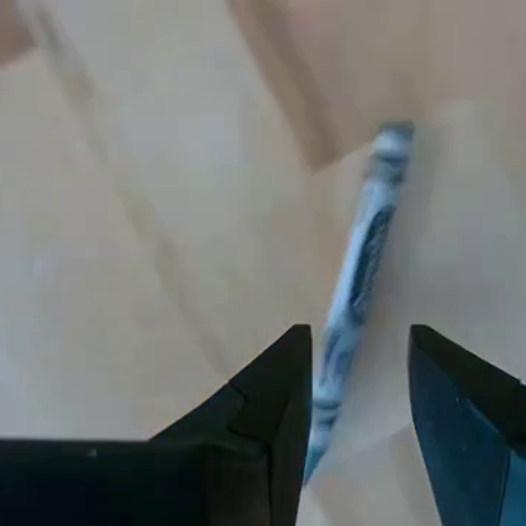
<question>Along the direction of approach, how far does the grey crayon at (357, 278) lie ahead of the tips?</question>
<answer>Roughly 0.6 inches.</answer>
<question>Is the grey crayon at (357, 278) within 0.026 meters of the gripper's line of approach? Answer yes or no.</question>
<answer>Yes.</answer>
